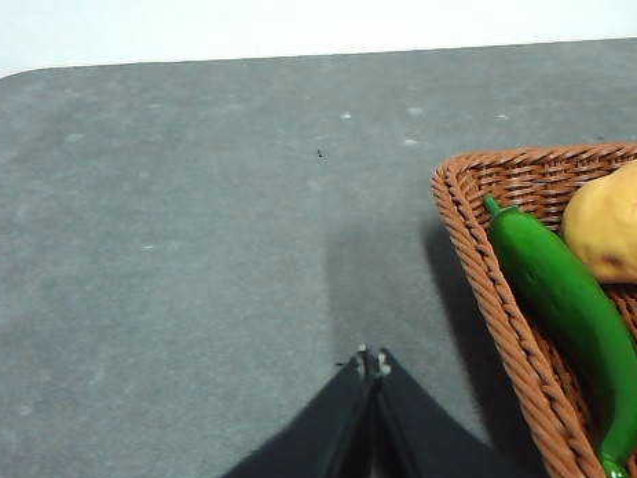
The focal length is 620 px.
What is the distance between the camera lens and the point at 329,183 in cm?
46.6

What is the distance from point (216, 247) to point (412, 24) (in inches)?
18.01

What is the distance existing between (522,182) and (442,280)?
2.85 inches

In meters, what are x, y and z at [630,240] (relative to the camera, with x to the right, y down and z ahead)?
(0.149, 0.001, 0.288)

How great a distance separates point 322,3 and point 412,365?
53.2cm

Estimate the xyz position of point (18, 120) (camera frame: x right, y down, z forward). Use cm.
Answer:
(-27.4, -10.9, 60.5)

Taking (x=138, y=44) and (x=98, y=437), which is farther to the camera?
(x=138, y=44)

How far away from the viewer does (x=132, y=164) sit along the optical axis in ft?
1.68

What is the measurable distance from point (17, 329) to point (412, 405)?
297 millimetres

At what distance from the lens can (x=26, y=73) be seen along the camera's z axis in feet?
2.40

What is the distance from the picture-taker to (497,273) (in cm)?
25.2

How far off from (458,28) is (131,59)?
0.38 meters

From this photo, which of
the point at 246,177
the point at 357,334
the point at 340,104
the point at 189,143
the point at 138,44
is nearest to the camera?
the point at 357,334

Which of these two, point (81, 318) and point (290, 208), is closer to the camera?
point (81, 318)

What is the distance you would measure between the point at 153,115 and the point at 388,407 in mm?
544

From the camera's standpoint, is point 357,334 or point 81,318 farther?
point 81,318

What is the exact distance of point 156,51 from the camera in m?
0.73

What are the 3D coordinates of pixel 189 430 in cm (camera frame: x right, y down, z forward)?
(-5.6, 8.3, 27.7)

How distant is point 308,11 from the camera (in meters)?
0.72

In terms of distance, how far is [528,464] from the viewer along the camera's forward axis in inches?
9.71

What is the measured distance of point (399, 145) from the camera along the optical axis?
519 mm

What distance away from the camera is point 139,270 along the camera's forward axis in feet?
1.26

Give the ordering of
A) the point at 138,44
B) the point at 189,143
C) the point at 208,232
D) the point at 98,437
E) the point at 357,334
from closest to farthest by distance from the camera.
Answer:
the point at 98,437 → the point at 357,334 → the point at 208,232 → the point at 189,143 → the point at 138,44
